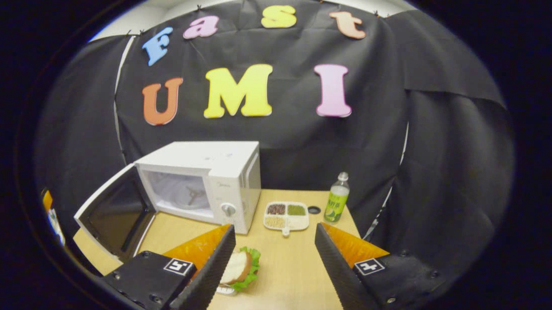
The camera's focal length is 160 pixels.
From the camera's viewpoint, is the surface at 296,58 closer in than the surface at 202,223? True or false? False.
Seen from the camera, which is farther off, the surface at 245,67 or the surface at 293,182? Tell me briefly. The surface at 293,182 is more distant.
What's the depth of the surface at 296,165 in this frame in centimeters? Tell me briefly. The surface at 296,165 sits about 77.7 centimetres away.
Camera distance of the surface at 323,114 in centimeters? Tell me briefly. Its depth is about 69.3 centimetres.
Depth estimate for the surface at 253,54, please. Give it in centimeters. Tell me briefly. 62.1 centimetres, roughly.
